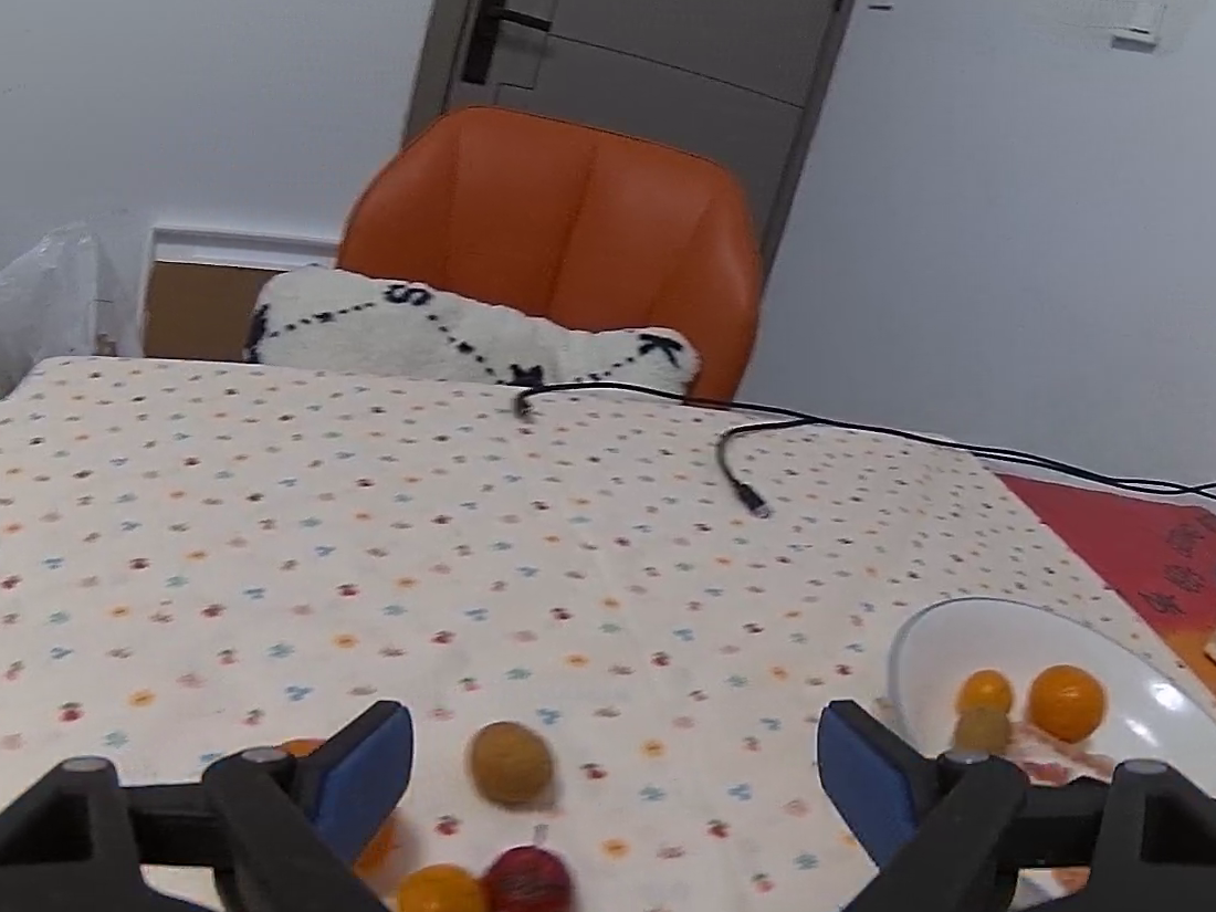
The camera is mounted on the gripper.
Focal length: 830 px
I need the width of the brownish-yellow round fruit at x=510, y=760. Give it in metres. 0.026 m.
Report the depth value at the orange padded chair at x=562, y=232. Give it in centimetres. 92.6 cm.
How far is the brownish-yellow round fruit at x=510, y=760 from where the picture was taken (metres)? 0.240 m.
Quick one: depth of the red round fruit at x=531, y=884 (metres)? 0.205 m.
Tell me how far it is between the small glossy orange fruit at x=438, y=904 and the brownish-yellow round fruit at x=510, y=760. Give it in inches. 2.3 in.
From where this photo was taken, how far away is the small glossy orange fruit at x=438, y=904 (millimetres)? 189 mm.
